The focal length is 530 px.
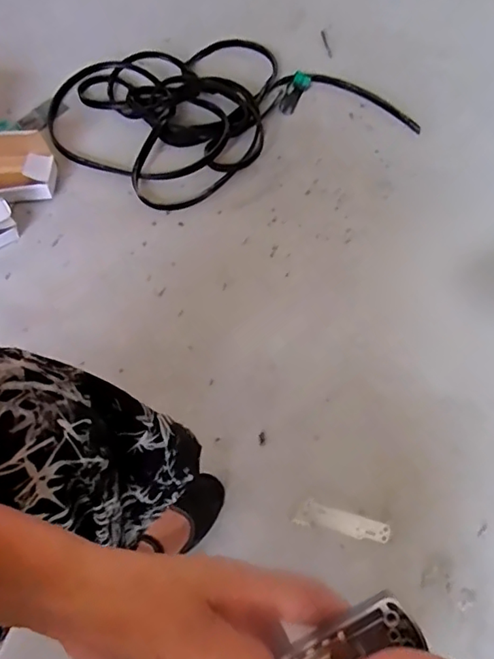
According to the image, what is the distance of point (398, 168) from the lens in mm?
1200

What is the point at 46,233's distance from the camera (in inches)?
41.52

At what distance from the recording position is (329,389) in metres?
0.899

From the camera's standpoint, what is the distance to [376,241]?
107.2 centimetres

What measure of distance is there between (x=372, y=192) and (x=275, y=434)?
1.970 feet

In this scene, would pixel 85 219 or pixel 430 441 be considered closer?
pixel 430 441

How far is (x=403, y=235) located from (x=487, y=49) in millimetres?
762

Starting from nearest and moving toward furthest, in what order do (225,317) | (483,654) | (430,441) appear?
(483,654) → (430,441) → (225,317)

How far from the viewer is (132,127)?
123.9 centimetres

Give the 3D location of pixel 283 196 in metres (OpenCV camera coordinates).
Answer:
(0.080, -0.288, 1.139)

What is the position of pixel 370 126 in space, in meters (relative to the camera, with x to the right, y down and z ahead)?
(0.301, -0.496, 1.285)

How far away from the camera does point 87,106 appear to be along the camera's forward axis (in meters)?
1.260

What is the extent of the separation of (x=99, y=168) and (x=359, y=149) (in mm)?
593

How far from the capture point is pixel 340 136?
4.085ft

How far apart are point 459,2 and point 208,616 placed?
1837 millimetres

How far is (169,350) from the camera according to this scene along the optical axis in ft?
3.018

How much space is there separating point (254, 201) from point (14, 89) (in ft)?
2.586

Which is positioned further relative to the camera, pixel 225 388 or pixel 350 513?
pixel 225 388

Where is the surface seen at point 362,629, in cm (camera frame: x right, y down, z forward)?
(5.2, 13.6, 23.9)

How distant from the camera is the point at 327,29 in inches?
58.43

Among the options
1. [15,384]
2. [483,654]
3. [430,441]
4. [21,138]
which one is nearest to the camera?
[15,384]

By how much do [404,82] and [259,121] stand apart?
0.459 meters

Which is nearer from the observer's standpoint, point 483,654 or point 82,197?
point 483,654
